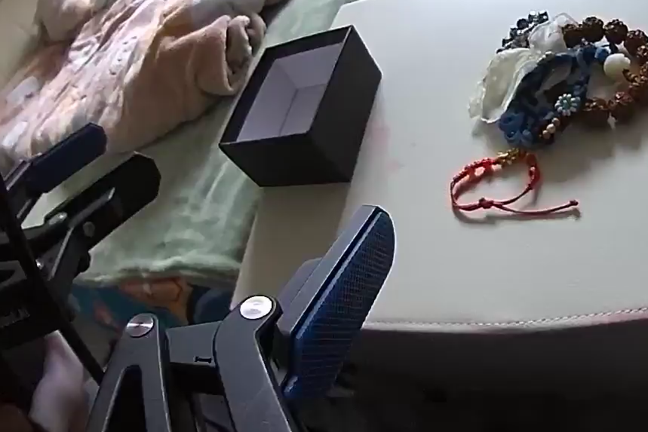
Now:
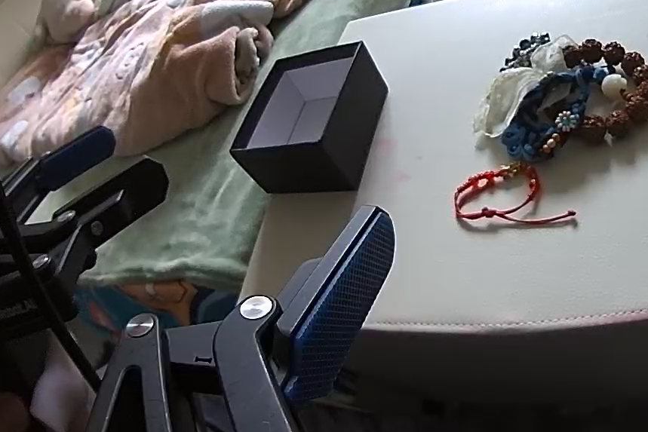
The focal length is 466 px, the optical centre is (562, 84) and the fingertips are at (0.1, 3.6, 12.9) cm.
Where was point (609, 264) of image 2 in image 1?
[612, 257]
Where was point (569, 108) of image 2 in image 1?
[570, 90]
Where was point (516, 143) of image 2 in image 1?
[514, 128]
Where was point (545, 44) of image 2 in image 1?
[544, 23]
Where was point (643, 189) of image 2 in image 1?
out of view
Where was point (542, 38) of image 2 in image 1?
[540, 17]
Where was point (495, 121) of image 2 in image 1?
[491, 105]
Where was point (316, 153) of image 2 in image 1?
[306, 144]
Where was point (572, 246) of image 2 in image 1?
[574, 238]
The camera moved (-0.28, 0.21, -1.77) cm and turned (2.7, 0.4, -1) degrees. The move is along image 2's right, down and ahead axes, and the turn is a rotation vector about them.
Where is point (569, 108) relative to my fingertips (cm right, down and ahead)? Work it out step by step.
Match in image 1: (570, 90)
Lens distortion: small
Without the rotation = (570, 90) rotated by (-2.7, -0.4, 1) degrees = (566, 112)
Shift in y = 112 - 108 = 4 px, too small to triangulate
Depth: about 32.2 cm
Right of the camera = (x - centre x) * depth / focal length = (569 - 562) * 32.2 / 466 = 0.5 cm
Down from the camera = (y - centre y) * depth / focal length = (108 - 84) * 32.2 / 466 = 1.7 cm
Offset = (right, down, depth) - fingertips = (0.5, 1.7, 32.2) - (0.1, 3.6, 12.9) = (0.4, -1.9, 19.3) cm
If I closed now, would that point be between the fingertips? no
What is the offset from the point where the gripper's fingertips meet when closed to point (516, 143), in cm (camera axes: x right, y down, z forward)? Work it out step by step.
Match in image 1: (514, 128)
Lens distortion: small
Without the rotation = (514, 128) rotated by (-2.7, -0.4, 1) degrees = (509, 149)
Shift in x = 509 - 516 = -7 px, too small to triangulate
Depth: about 32.2 cm
Right of the camera = (x - centre x) * depth / focal length = (516 - 562) * 32.2 / 466 = -3.2 cm
Down from the camera = (y - centre y) * depth / focal length = (143 - 84) * 32.2 / 466 = 4.1 cm
Offset = (right, down, depth) - fingertips = (-3.2, 4.1, 32.2) - (0.1, 3.6, 12.9) = (-3.3, 0.5, 19.3) cm
If I closed now, would that point be between the fingertips? no
